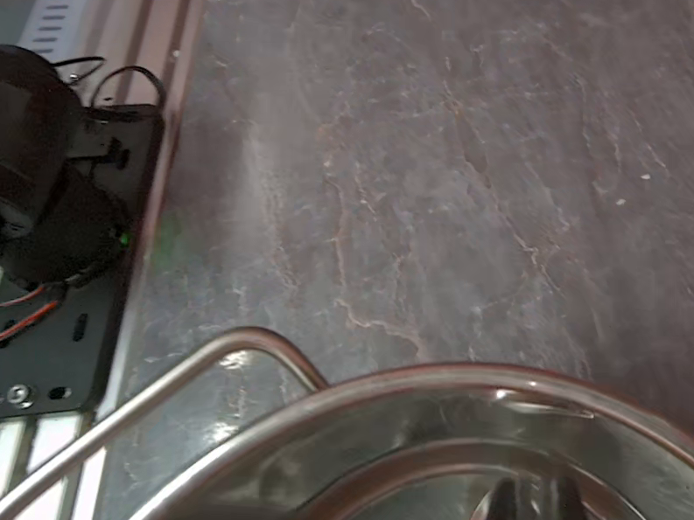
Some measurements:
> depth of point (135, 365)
Somewhere near 16.2 inches.
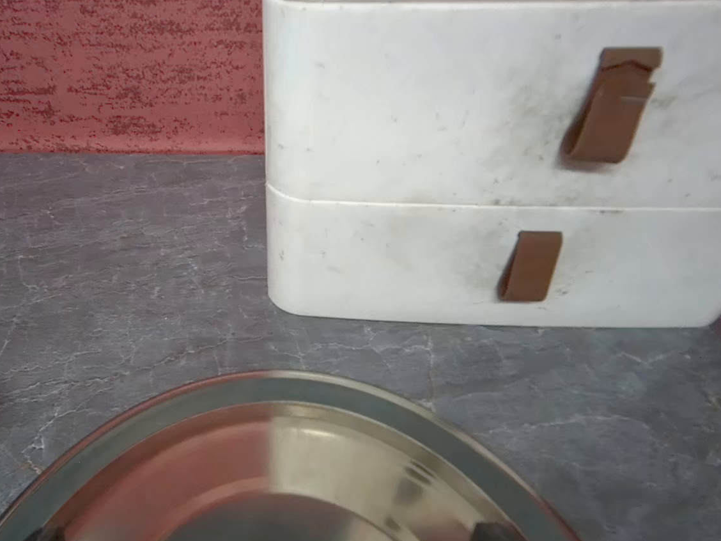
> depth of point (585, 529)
Somewhere near 7.8 inches.
